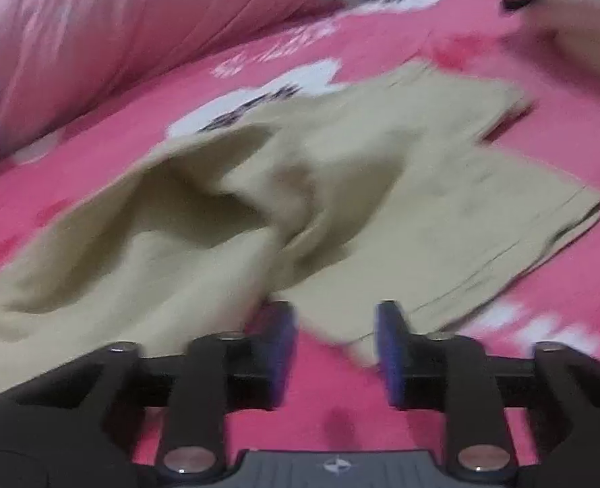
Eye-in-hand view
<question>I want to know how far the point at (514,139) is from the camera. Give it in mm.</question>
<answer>I'd estimate 309mm.</answer>
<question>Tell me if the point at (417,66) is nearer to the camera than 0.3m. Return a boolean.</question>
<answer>false</answer>
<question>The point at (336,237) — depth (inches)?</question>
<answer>Somewhere near 10.5in.</answer>
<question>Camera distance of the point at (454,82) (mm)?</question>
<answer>I'd say 390mm.</answer>
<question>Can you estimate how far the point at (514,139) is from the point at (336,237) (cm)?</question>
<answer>I'd say 14.5cm.</answer>
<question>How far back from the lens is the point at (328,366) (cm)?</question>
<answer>About 21.2cm.</answer>
